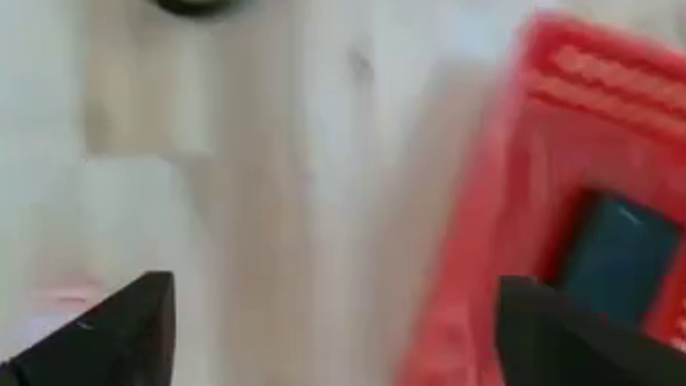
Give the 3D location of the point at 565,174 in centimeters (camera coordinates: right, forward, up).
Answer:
(8.0, 27.7, 0.7)

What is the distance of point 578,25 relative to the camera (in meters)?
0.219

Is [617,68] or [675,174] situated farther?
[675,174]

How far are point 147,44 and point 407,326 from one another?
0.461 ft

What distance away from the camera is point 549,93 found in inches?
10.40

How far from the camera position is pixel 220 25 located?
0.264m

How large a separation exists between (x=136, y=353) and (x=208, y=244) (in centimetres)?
18.6

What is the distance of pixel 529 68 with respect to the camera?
0.738 feet

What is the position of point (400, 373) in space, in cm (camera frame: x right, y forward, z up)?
(2.0, 27.6, -6.7)

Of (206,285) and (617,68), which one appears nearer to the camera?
(617,68)

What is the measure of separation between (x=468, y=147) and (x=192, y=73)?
0.105 metres

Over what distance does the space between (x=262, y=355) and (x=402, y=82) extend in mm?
113

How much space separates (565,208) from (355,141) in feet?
0.264

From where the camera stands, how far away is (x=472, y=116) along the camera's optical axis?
0.905ft

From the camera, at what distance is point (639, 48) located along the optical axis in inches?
8.73

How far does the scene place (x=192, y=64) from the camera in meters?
0.263

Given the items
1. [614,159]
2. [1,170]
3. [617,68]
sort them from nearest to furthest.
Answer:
[617,68] → [1,170] → [614,159]

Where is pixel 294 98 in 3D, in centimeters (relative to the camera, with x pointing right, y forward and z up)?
(-1.8, 26.8, 3.5)

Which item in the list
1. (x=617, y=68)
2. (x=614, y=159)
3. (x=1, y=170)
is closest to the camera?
(x=617, y=68)

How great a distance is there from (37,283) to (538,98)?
0.634 ft

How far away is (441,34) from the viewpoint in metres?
0.273

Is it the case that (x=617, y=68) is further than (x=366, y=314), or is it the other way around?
(x=366, y=314)

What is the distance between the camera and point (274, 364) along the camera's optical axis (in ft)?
0.887
